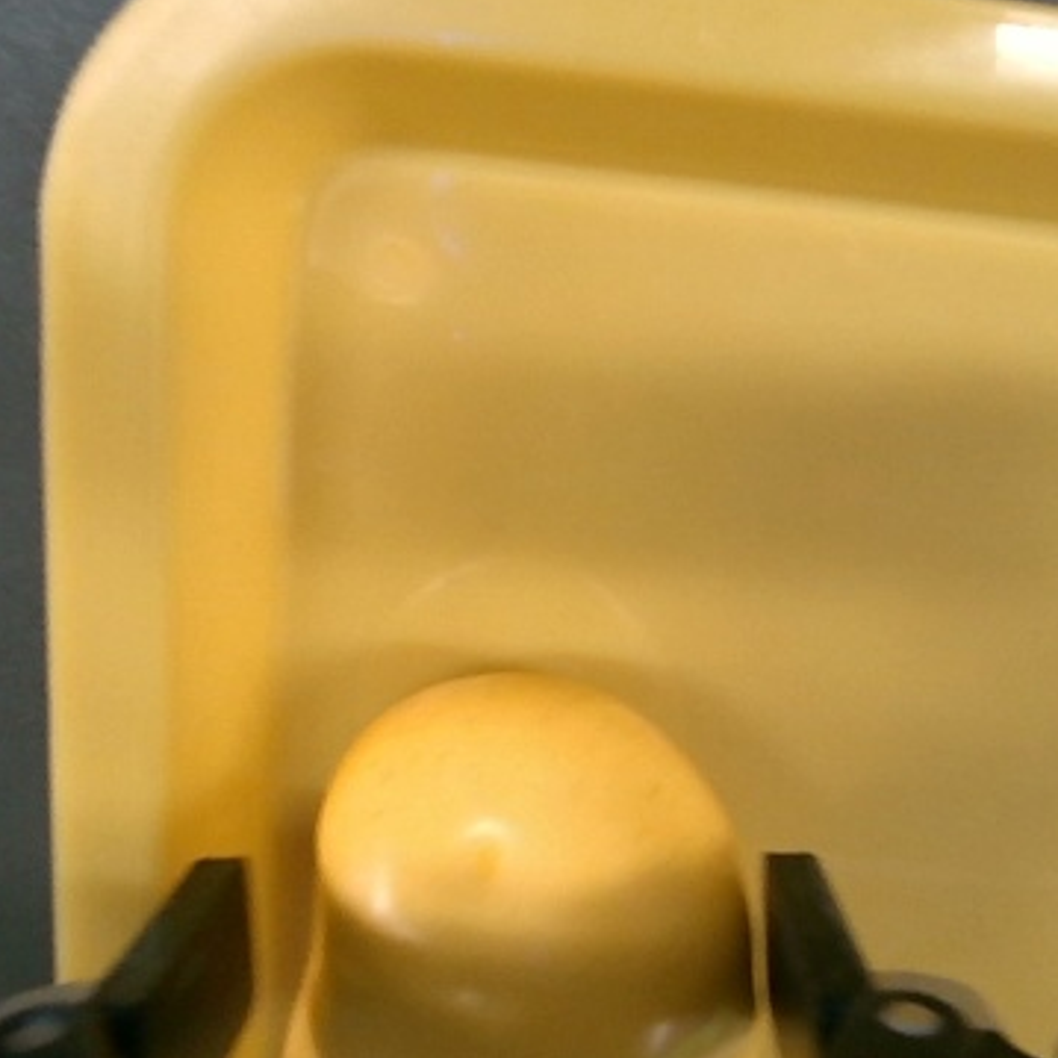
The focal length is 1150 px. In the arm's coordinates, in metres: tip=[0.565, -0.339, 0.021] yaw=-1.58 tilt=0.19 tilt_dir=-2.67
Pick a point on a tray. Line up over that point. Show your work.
Tray: pixel (974, 402)
Where the gripper would land: (509, 951)
Offset right in the picture ≈ 0.073 m
Offset up in the picture ≈ 0.074 m
Picture right, in the arm's axes = (cos(yaw), sin(yaw)) = (cos(-1.58), sin(-1.58)) = (-0.009, -1.000)
Picture up, in the arm's axes = (-sin(yaw), cos(yaw)) = (1.000, -0.009)
Move = offset right · picture right + offset up · picture up = 0.073 · (-0.009, -1.000) + 0.074 · (1.000, -0.009) = (0.073, -0.074) m
New position = tip + move = (0.565, -0.339) + (0.073, -0.074) = (0.638, -0.413) m
Distance to move = √(0.073² + (-0.074)²) = 0.104 m
Lined up already (within 0.02 m)? 0.104 ≥ 0.02, so no
